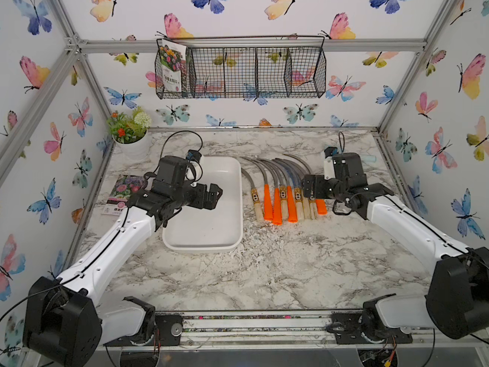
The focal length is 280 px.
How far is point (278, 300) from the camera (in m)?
0.807
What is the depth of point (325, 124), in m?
1.274
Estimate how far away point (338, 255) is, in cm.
88.7
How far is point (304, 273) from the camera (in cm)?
85.3
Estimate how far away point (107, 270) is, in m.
0.449
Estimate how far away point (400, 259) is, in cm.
87.8
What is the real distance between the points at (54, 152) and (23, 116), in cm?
19.6
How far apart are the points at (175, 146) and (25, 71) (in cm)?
55.9
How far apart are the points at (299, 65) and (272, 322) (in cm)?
81.7
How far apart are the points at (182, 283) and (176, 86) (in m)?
0.621
